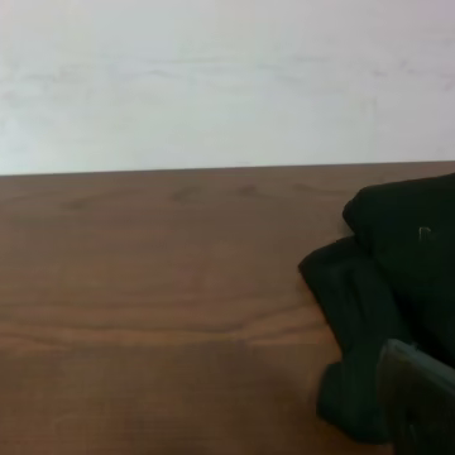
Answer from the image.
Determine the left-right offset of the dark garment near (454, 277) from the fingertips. Right 0.198 metres
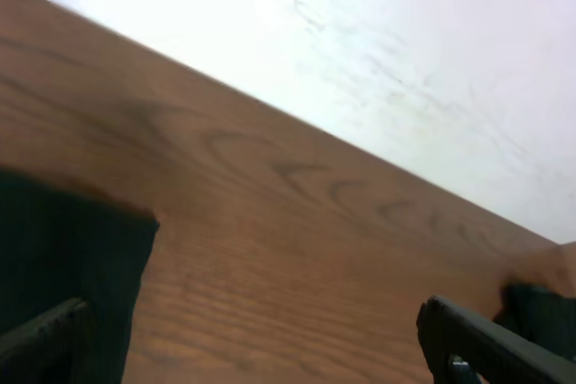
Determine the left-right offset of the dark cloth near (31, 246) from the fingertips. Left 0.178 metres
